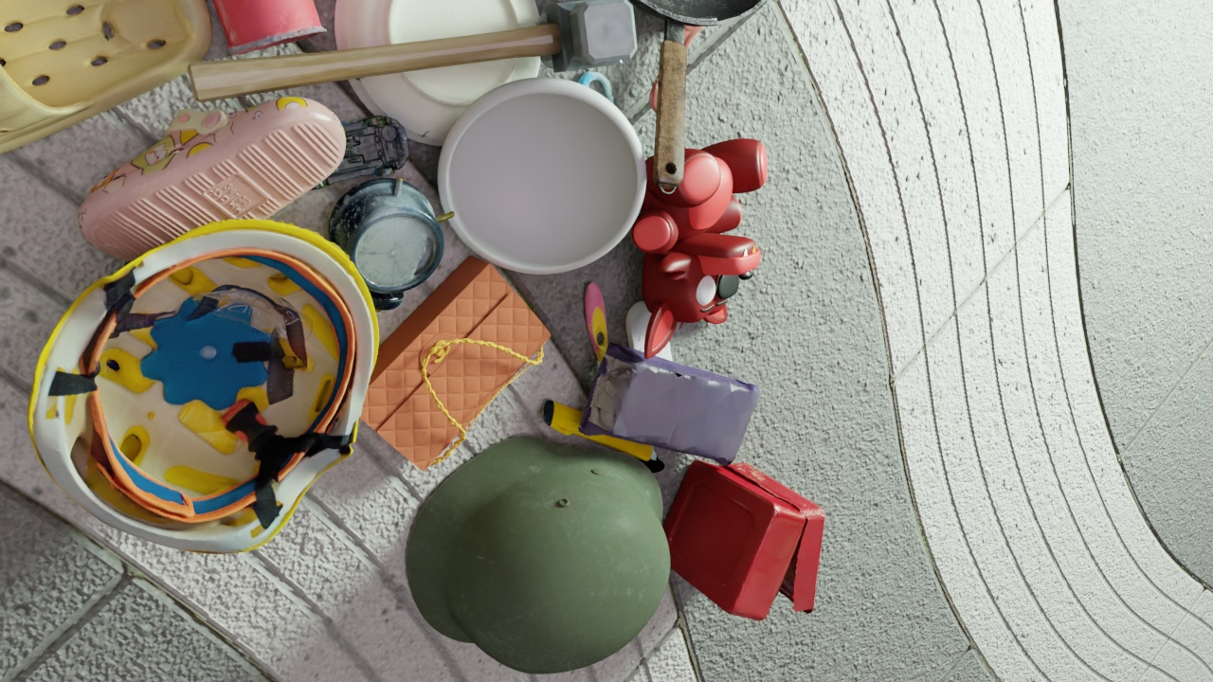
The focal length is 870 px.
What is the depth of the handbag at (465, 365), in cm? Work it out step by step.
Endpoints: (515, 291), (378, 434)
True span ≈ 17.9 cm
Span in pixels = √((515 − 378)² + (434 − 291)²) = 198 px
Distance from the camera = focal length × true span ÷ span in pixels = 870 × 17.9 ÷ 198 = 78.7 cm
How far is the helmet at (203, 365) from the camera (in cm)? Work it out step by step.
Endpoints: (32, 385), (369, 385)
True span ≈ 24.9 cm
Span in pixels = 369 − 32 = 337 px
Distance from the camera = focal length × true span ÷ span in pixels = 870 × 24.9 ÷ 337 = 64.3 cm
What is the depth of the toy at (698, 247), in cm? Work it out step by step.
Endpoints: (758, 141), (647, 356)
True span ≈ 23.6 cm
Span in pixels = √((758 − 647)² + (356 − 141)²) = 242 px
Distance from the camera = focal length × true span ÷ span in pixels = 870 × 23.6 ÷ 242 = 84.8 cm
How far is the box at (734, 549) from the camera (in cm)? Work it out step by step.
Endpoints: (664, 527), (824, 527)
True span ≈ 17.2 cm
Span in pixels = 824 − 664 = 160 px
Distance from the camera = focal length × true span ÷ span in pixels = 870 × 17.2 ÷ 160 = 93.5 cm
